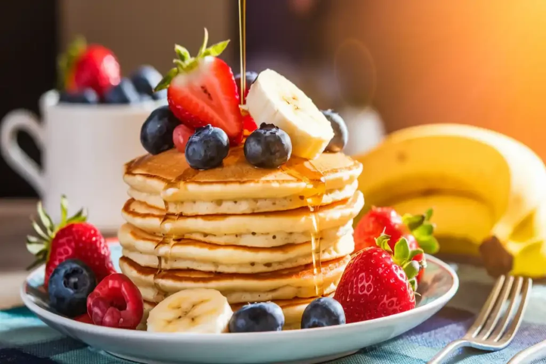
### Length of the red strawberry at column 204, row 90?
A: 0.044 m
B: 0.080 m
A

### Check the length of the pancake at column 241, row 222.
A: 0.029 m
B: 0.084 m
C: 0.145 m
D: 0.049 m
B

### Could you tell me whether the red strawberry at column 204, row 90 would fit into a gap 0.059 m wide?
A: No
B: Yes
B

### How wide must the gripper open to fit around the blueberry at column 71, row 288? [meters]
0.017 m.

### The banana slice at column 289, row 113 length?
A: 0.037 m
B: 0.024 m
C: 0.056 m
A

